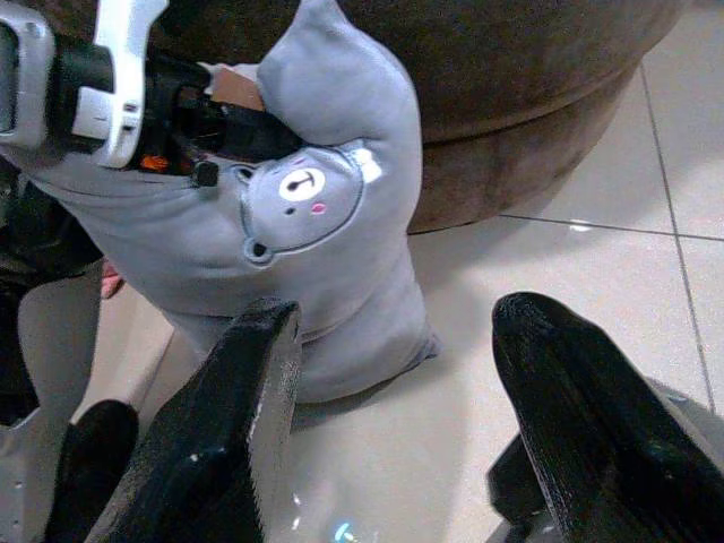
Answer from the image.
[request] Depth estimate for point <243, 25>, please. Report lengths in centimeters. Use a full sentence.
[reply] From where the picture was taken, point <243, 25> is about 32 centimeters away.
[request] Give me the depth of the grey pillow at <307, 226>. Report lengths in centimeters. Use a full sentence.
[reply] Seen from the camera, the grey pillow at <307, 226> lies at a depth of 27 centimeters.
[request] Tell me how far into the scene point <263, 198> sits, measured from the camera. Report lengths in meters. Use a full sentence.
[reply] Along the camera's viewing axis, point <263, 198> is 0.27 meters out.
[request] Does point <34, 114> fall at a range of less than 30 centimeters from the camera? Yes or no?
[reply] Yes
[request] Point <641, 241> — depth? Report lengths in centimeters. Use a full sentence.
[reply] Looking through the camera, point <641, 241> is about 58 centimeters away.
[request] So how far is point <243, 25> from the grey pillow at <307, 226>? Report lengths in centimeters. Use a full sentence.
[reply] The segment joining point <243, 25> and the grey pillow at <307, 226> has a length of 16 centimeters.
